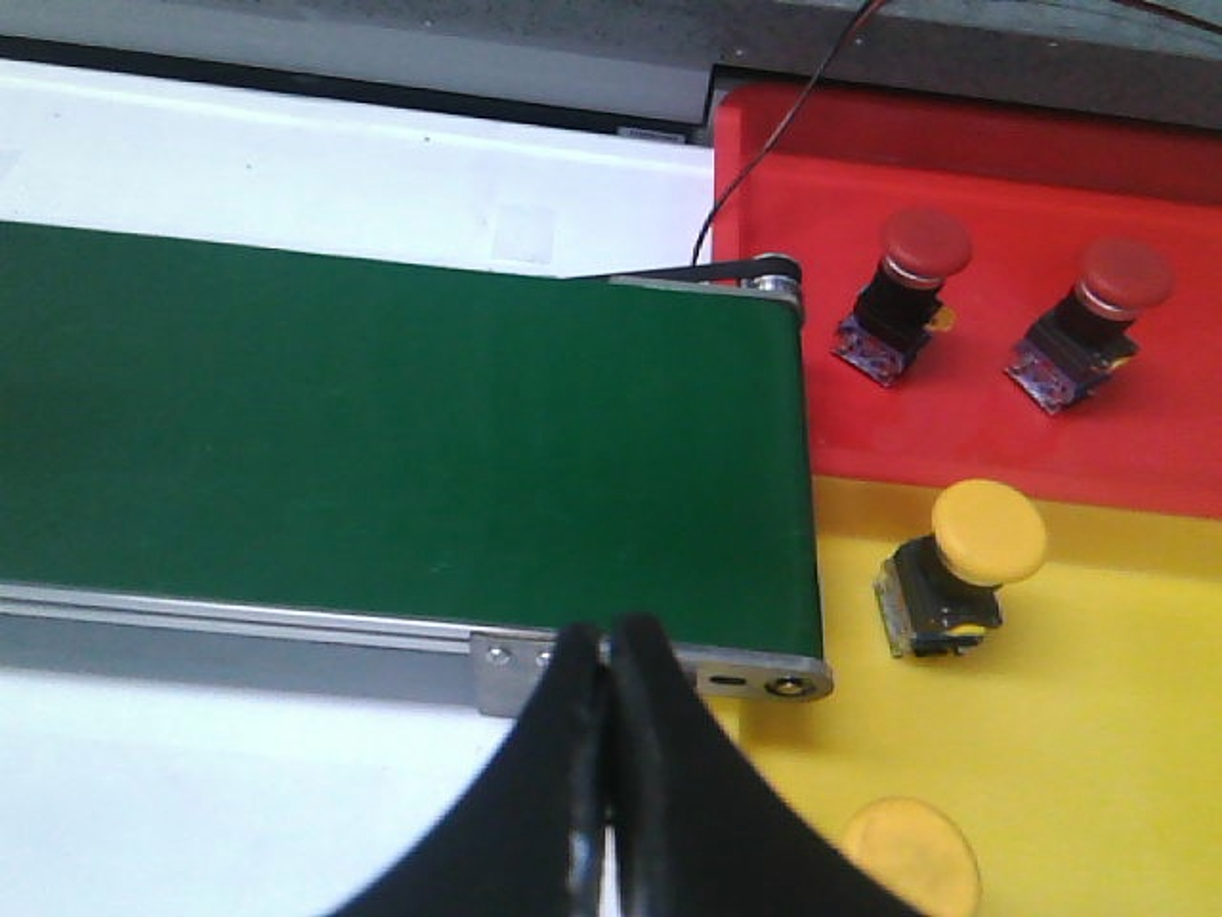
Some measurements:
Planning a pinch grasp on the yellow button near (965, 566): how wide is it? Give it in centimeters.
I'd put it at 3.6 cm.
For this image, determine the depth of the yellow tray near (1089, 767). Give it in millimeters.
343 mm, roughly.
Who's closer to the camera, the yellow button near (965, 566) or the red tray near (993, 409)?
The yellow button is closer to the camera.
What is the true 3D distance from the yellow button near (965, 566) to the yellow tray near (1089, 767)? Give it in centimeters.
I'd say 10.4 cm.
